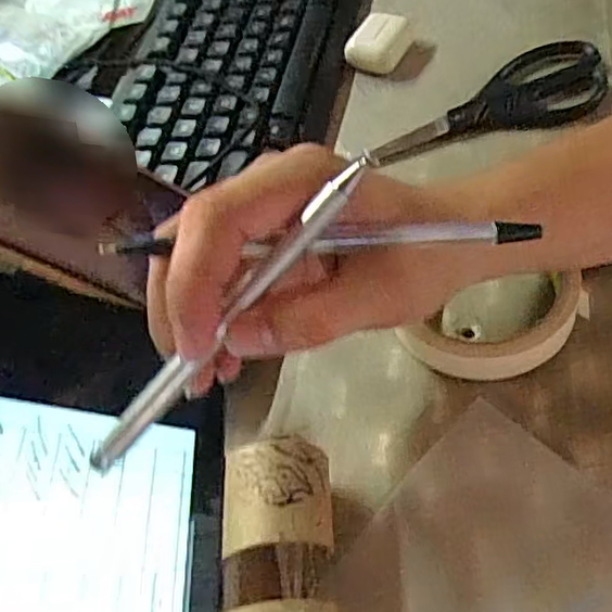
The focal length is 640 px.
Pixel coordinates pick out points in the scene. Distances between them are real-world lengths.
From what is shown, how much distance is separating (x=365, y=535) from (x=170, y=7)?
39.9 cm

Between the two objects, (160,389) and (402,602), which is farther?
(402,602)

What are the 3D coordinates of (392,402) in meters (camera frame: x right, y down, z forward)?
(0.042, 0.045, 0.299)

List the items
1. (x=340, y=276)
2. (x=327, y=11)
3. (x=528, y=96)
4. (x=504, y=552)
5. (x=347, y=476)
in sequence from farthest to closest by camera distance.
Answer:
(x=327, y=11) > (x=528, y=96) > (x=347, y=476) > (x=504, y=552) > (x=340, y=276)

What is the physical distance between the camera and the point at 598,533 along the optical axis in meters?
0.242

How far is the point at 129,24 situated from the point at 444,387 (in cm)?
36.7

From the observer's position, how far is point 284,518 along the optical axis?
9.29 inches

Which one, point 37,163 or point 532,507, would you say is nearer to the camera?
point 532,507

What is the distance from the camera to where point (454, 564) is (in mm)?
252

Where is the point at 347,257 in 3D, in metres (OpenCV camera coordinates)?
(0.014, -0.016, 0.207)

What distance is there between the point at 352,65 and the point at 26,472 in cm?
33.3

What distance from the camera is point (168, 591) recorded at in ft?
0.733

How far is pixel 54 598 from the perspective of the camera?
0.213m

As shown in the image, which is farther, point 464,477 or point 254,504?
point 464,477

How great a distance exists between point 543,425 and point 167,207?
211mm

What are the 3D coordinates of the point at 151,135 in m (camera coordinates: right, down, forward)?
(-0.091, -0.104, 0.404)

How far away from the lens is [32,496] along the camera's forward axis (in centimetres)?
22.6

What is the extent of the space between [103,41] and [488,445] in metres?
0.398

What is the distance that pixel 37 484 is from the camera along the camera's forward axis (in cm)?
22.8

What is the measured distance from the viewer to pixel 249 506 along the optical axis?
0.787 ft

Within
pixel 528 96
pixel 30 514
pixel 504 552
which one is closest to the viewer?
pixel 30 514

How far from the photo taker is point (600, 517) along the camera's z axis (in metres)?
0.245

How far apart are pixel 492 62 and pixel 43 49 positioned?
0.326m
